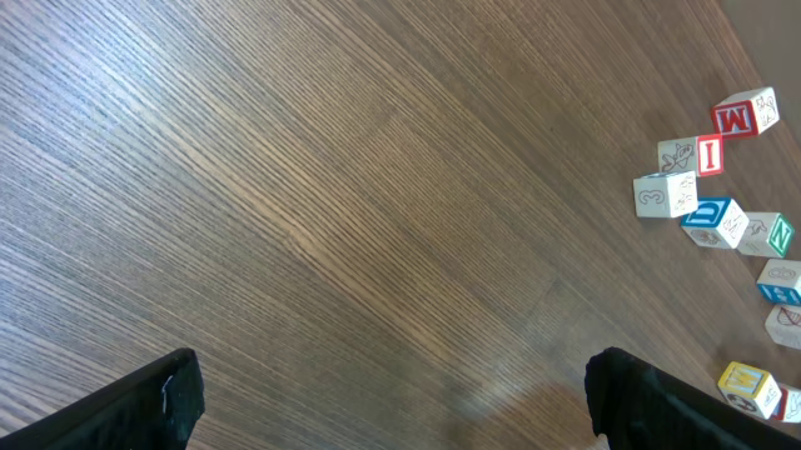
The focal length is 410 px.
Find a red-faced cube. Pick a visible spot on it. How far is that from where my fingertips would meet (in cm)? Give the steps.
Where the fingertips would meet: at (398, 369), depth: about 9.5 cm
Red-faced cube: at (691, 154), depth: about 30.2 cm
Ahead = object depth - fingertip depth = 30.2 - 9.5 = 20.7 cm
Right of the fingertips: about 21.7 cm
Down from the fingertips: about -8.8 cm
Total distance = sqrt(ahead^2 + right^2 + down^2) = sqrt(20.7^2 + 21.7^2 + (-8.8)^2) = 31.3 cm
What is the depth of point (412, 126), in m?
0.244
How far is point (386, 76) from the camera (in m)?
0.237
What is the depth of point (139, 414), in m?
0.074
